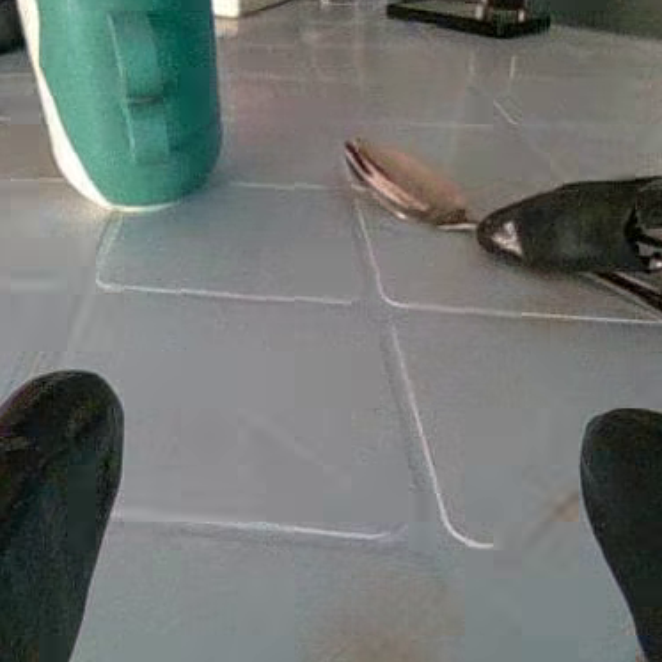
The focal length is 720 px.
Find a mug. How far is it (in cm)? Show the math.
Location: (126, 78)
Opposite edges: (35, 85), (218, 74)
Size in the image = √((218 - 35)² + (85 - 74)²) = 183 px
True size ≈ 7.6 cm
Distance = focal length × true size / size in the image = 720 × 7.6 / 183 = 29.9 cm
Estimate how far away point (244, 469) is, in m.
0.19
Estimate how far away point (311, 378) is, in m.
0.22
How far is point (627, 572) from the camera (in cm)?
9.0
